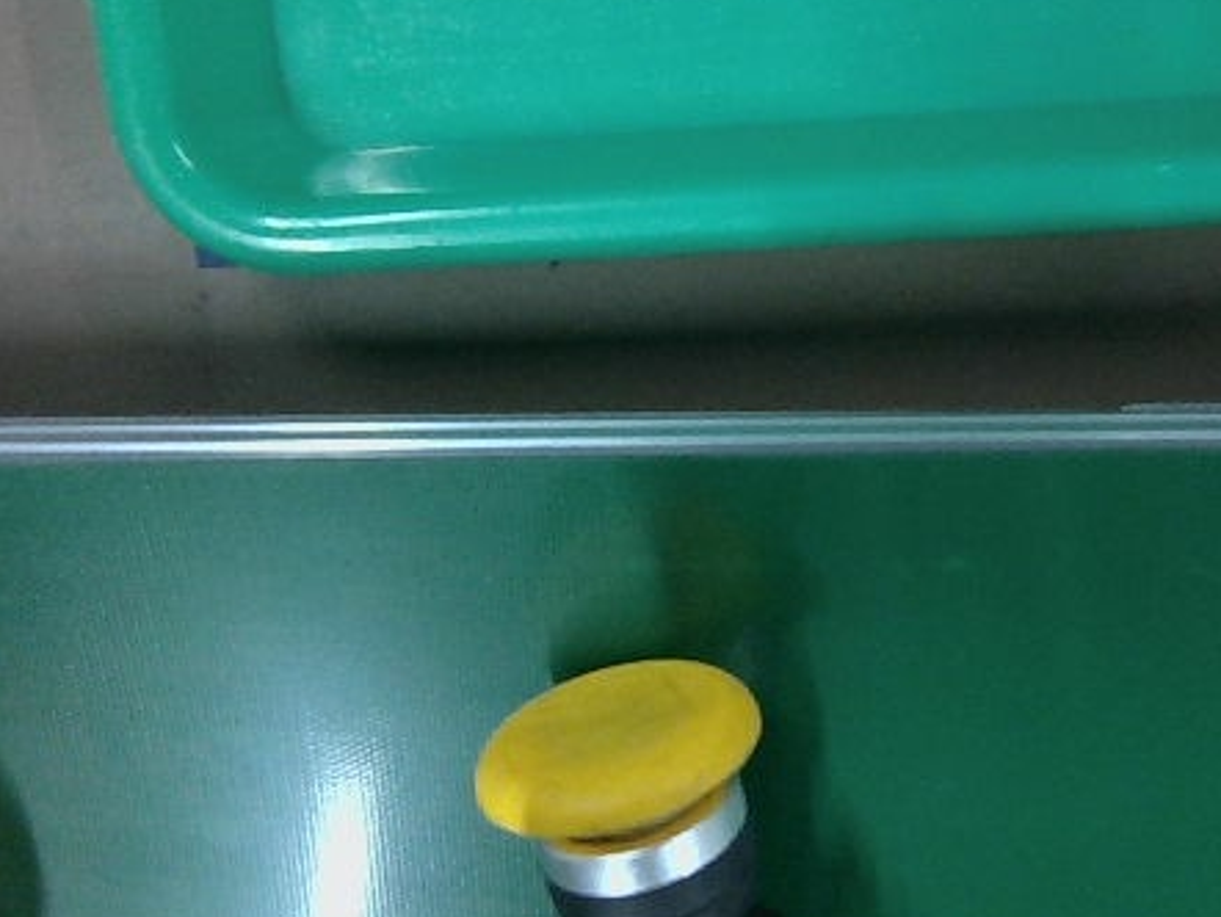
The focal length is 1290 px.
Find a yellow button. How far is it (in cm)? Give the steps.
Pixel: (622, 747)
Endpoints: (486, 816), (743, 688)
Size in the image = √((743 - 486)² + (816 - 688)²) = 287 px
Actual size ≈ 3.8 cm
Depth = focal length · actual size / size in the image = 1290 · 3.8 / 287 = 17.1 cm
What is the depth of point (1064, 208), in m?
0.21
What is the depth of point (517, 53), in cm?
22.8
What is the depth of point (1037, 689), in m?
0.19
